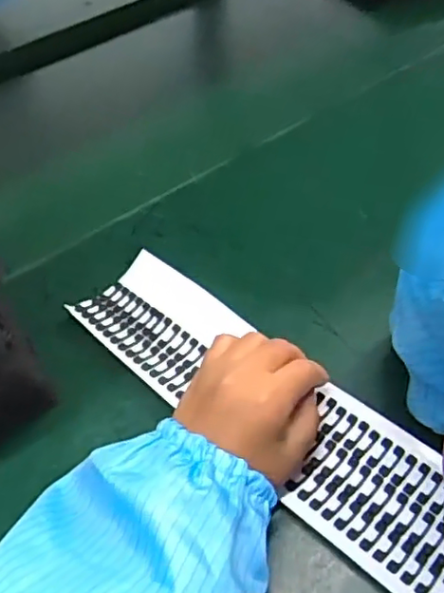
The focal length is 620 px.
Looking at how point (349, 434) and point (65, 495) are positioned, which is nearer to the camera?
point (65, 495)

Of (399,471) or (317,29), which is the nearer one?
(399,471)

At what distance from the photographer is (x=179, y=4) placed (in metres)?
0.794

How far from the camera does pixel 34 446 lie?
0.367 metres

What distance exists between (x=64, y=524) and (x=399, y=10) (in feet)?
2.190

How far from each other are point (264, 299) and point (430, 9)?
1.592ft

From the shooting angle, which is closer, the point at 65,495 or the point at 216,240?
the point at 65,495

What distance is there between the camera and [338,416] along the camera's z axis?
14.12 inches

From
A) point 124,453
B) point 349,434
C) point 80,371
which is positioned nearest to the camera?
point 124,453

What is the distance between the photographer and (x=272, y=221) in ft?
1.591

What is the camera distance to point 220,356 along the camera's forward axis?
33.8cm

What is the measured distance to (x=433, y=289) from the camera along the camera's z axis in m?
0.250

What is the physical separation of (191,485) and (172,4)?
2.268 ft

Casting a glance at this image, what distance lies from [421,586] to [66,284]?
307 mm

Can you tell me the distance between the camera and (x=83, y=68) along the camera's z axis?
0.677m

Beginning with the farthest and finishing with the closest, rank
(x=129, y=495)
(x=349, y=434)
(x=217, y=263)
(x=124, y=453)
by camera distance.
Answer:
(x=217, y=263) > (x=349, y=434) > (x=124, y=453) > (x=129, y=495)

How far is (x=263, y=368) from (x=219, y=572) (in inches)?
4.13

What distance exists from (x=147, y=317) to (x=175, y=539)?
18.8cm

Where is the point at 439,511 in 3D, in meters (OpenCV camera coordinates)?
(0.113, 0.112, 0.316)

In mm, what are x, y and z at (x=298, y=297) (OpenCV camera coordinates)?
(53, 1, 427)

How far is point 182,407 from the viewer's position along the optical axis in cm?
31.7

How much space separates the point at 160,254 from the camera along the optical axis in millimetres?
451

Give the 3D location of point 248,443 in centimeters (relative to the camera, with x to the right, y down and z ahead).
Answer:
(1.3, 7.2, 30.2)
